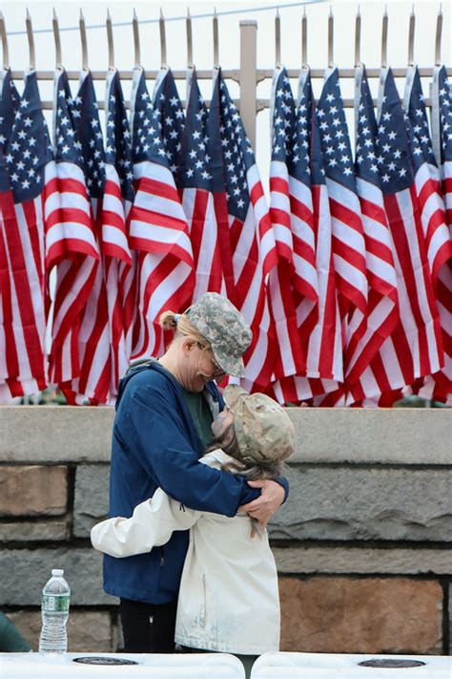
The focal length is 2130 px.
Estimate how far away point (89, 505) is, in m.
9.00
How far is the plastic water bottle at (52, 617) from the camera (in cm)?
585.5
